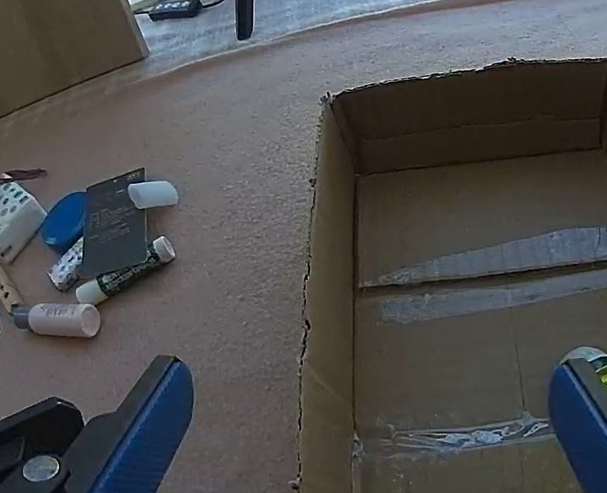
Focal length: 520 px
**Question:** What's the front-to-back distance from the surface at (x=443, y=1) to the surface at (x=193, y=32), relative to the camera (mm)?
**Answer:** Close to 101 mm.

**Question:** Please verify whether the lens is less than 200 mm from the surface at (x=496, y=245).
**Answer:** no

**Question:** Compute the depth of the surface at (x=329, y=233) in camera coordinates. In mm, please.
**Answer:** Close to 241 mm.

